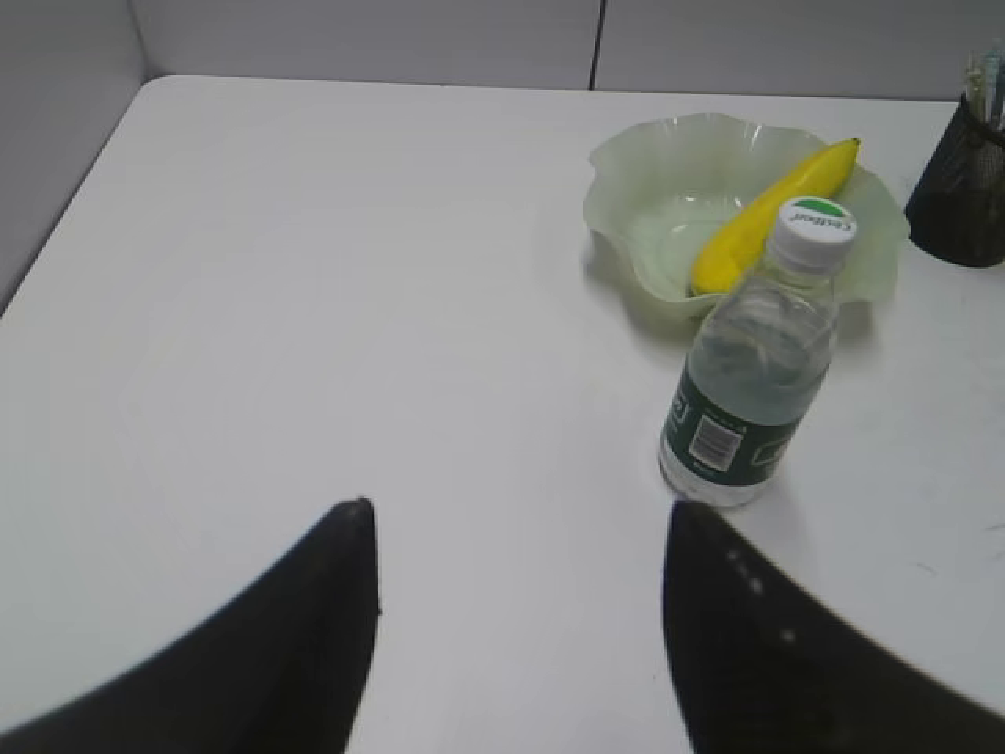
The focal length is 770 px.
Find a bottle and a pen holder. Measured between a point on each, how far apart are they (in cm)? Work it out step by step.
Bottle: pixel (759, 360), depth ~ 33.4 cm
Pen holder: pixel (953, 211), depth ~ 54.3 cm
Gap across the image ~ 22.7 cm
Depth gap = 54.3 - 33.4 = 20.9 cm
Total distance = sqrt(gap across the image**2 + depth gap**2) = sqrt(22.7**2 + 20.9**2) = 30.9 cm
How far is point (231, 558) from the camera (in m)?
0.38
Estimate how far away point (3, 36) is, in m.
0.49
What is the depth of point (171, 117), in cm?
64.5
